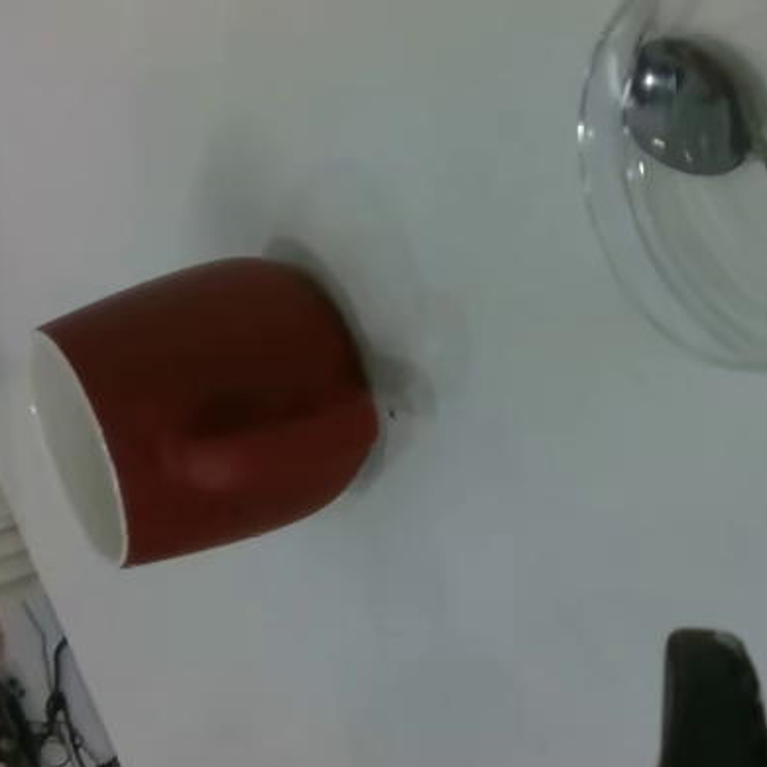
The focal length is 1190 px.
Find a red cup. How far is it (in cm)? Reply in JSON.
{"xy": [205, 412], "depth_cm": 35.8}
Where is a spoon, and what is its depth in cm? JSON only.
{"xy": [695, 107], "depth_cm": 23.5}
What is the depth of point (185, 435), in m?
0.352
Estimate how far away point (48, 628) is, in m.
1.424
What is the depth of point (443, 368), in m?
0.358
